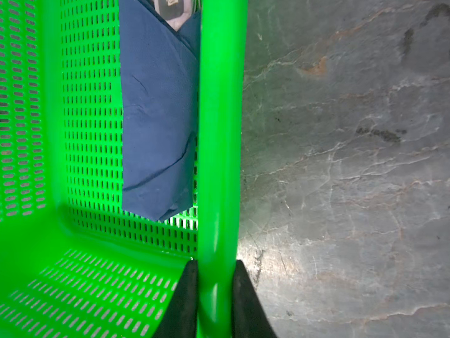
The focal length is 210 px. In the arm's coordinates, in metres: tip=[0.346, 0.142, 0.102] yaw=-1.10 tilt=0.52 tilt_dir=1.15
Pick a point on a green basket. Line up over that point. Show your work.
Green basket: at (44, 267)
Going straight down, the gripper lands at: (245, 208)
Offset right in the picture: about -0.186 m
Offset up in the picture: about -0.060 m
Picture right, in the arm's axes = (cos(yaw), sin(yaw)) = (cos(-1.10), sin(-1.10)) = (0.454, -0.891)
Picture up, in the arm's axes = (-sin(yaw), cos(yaw)) = (0.891, 0.454)
Move = offset right * picture right + offset up * picture up = -0.186 * (0.454, -0.891) + (-0.060) * (0.891, 0.454) = (-0.138, 0.138) m
Target = tip + move = (0.346, 0.142) + (-0.138, 0.138) = (0.208, 0.280) m
Length of the move = sqrt((-0.138)^2 + 0.138^2) = 0.195 m
Lined up to begin with (within 0.02 m)? 0.195 >= 0.02, so no
